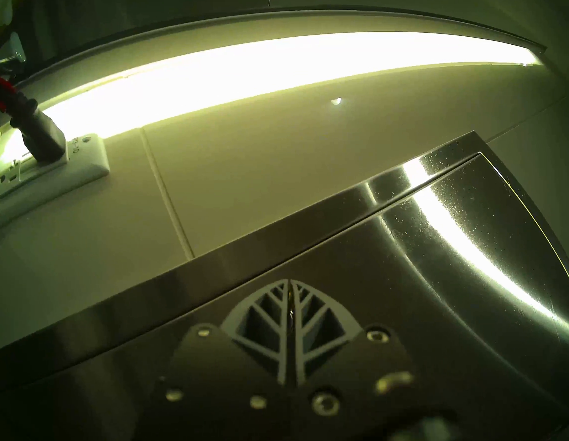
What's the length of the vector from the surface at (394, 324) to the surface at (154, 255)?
Around 14.6 centimeters.

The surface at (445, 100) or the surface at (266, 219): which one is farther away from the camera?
My answer is the surface at (445, 100).

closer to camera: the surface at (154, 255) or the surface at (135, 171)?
I'd say the surface at (154, 255).

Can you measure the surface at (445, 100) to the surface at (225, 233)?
29.6 centimeters or so.

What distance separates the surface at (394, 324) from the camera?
It's 13.4 centimeters away.

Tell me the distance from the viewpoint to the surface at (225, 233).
It's about 15.1 centimeters away.

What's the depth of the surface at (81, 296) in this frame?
12.2 centimeters.

